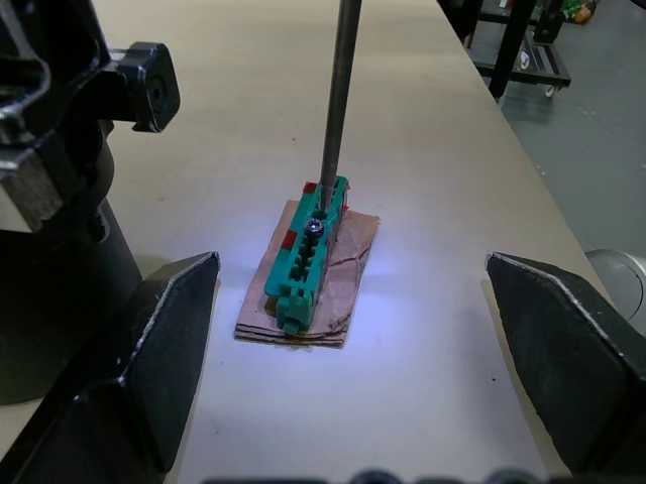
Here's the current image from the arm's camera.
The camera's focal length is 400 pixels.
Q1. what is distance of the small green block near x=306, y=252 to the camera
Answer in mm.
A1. Measured from the camera, the small green block near x=306, y=252 is 101 mm away.

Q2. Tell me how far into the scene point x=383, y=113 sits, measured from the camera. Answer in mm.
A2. The z-distance from the camera to point x=383, y=113 is 174 mm.

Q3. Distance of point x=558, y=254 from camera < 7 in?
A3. yes

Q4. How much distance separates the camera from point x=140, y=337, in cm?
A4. The distance between the lens and point x=140, y=337 is 6.2 cm.

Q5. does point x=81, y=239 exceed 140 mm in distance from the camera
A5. no

